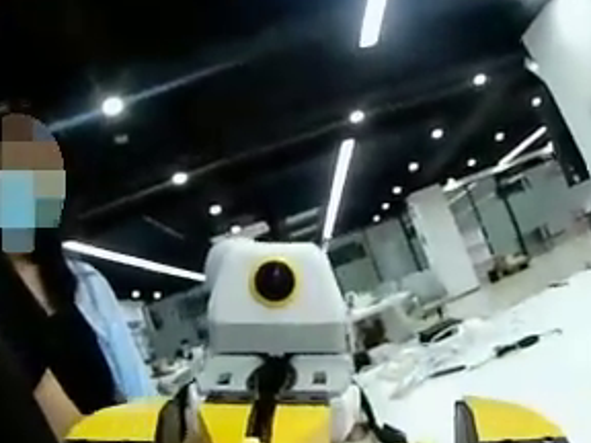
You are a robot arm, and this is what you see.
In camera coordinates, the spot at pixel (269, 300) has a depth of 228 mm.
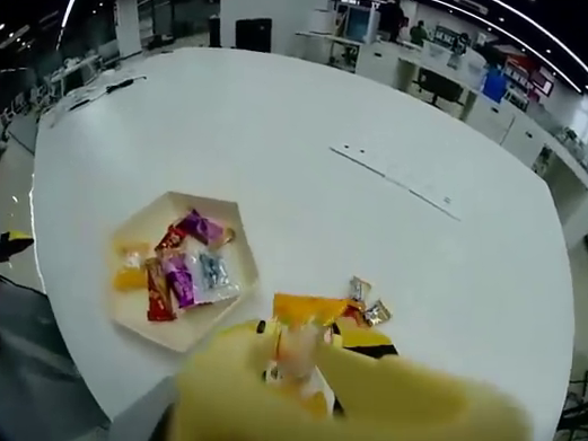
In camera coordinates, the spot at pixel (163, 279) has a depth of 242 mm.
